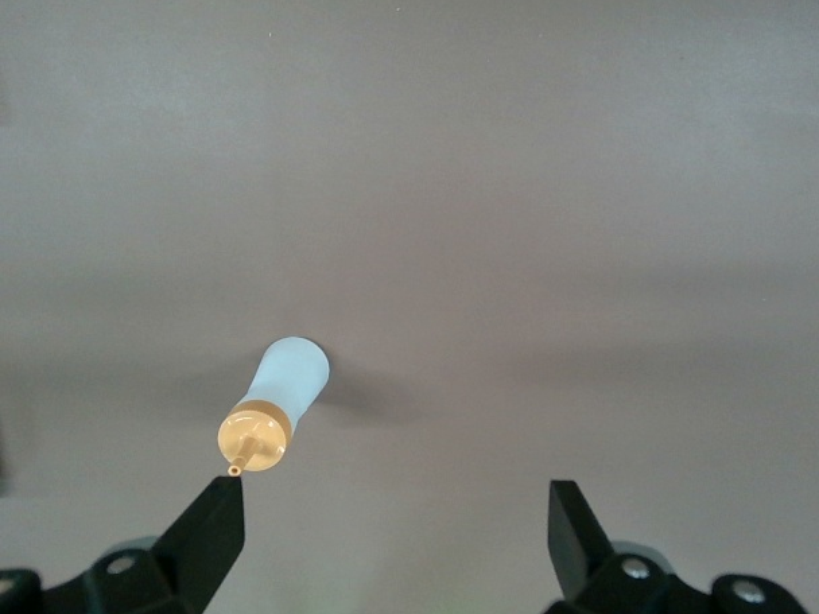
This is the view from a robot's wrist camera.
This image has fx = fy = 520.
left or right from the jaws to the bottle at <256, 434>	Left.
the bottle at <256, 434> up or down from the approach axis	Down.
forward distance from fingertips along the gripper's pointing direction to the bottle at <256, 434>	228 mm.
